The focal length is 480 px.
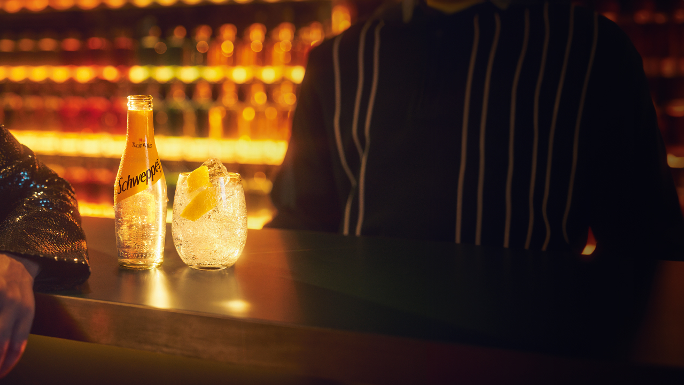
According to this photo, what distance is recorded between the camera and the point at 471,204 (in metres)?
1.07

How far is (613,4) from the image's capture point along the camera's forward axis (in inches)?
93.8

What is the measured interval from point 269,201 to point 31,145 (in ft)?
6.21

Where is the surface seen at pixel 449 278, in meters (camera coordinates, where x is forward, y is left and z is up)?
(0.57, -0.13, -0.10)

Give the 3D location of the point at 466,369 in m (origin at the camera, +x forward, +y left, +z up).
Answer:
(0.39, -0.10, -0.14)

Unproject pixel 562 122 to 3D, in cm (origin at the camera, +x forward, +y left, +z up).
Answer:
(104, -48, 15)

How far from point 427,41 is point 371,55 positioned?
14 cm

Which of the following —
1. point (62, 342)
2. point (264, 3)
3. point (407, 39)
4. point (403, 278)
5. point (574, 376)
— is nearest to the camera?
point (574, 376)

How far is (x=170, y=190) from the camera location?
9.68ft

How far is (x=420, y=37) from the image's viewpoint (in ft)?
3.80

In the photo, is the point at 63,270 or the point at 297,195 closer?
the point at 63,270

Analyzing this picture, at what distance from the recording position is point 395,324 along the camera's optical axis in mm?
427

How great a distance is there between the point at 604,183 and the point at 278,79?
2149 millimetres

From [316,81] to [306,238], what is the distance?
57cm

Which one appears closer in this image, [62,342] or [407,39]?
[62,342]

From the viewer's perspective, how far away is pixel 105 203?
11.1 feet

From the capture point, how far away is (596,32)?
3.42 feet

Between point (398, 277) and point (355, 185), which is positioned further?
point (355, 185)

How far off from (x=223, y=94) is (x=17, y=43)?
1617mm

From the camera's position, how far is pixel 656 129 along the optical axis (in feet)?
3.13

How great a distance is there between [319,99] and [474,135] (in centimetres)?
41

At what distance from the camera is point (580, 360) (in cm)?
37

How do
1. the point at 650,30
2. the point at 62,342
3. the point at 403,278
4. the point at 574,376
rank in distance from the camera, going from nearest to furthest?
1. the point at 574,376
2. the point at 403,278
3. the point at 62,342
4. the point at 650,30
